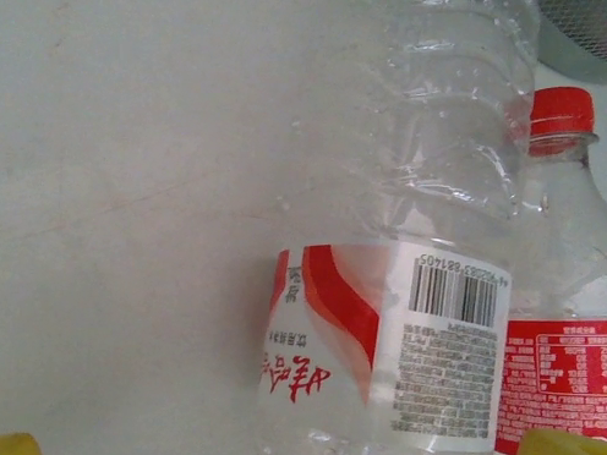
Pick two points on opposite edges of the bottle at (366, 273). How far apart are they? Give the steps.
Actual size ≈ 6.5 cm
Endpoints: (276, 264), (510, 289)
Apparent size = √((510 − 276)² + (289 − 264)²) = 235 px
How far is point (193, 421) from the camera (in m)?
0.154
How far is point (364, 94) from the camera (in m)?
0.133
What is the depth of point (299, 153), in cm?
17.3
